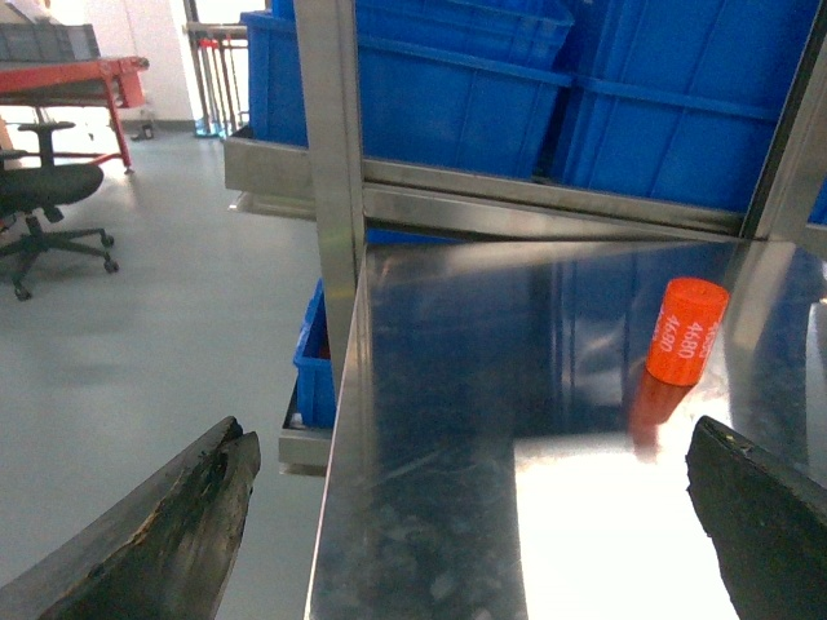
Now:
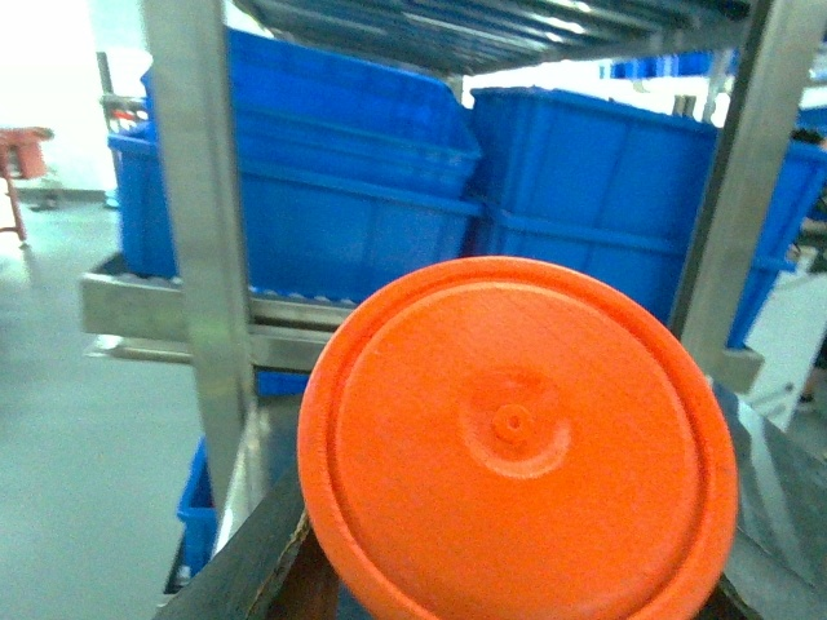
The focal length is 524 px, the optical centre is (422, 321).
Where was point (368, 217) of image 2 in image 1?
[465, 89]
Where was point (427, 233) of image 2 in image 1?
[518, 104]
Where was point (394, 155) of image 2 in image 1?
[491, 26]
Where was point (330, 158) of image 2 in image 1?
[431, 30]
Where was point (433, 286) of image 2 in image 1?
moved
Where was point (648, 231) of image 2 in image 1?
[739, 97]
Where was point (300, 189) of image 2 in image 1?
[404, 61]
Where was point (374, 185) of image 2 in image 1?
[471, 56]
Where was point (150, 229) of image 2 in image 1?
[276, 99]
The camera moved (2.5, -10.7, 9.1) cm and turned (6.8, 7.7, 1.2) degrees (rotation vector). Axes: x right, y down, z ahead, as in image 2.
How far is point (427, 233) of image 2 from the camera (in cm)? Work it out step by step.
Match in image 1: (518, 104)
Lens distortion: small
With the camera's turn undone = (518, 104) rotated by (-6.8, -7.7, -1.2) degrees = (440, 175)
Disparity in y = 175 - 233 = -58 px
Pixels from centre = 175 - 321 = -146 px
Depth = (focal length * move down - pixels from centre * move ahead) / disparity = (524 * (-10.7) - (-146) * 9.1) / (-58) = (-5606.8 - (-1328.6)) / (-58) = -4278.2 / (-58) = 73.8 cm
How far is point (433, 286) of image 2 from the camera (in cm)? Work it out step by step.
Match in image 1: it moved, so can't triangulate
Estimated depth ≈ 6.6 cm
